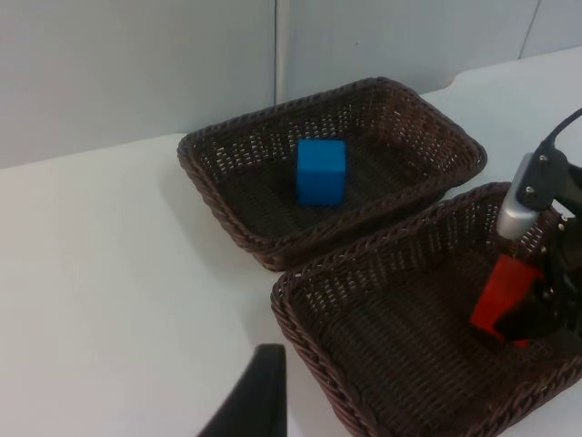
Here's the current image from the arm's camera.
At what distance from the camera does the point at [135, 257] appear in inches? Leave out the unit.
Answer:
22.0
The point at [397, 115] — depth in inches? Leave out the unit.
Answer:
26.1
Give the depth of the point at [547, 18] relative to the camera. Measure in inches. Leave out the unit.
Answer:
32.2
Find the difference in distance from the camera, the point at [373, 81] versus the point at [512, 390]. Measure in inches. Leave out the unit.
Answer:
9.7
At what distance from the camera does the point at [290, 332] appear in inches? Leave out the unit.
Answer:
17.2
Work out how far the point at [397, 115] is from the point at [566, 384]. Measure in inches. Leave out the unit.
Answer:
14.2
